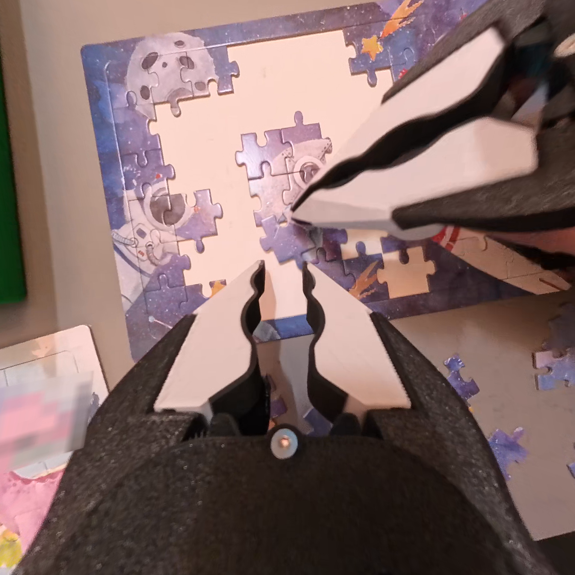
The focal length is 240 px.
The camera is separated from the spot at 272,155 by 16.3 cm.
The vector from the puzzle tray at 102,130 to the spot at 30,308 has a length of 12.8 cm.
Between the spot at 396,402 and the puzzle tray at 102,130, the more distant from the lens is the puzzle tray at 102,130.
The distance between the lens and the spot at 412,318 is 16.4 cm.
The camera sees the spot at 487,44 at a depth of 8.5 cm.
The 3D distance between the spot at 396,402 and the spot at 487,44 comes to 12.5 cm.
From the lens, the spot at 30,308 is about 16.0 cm away.
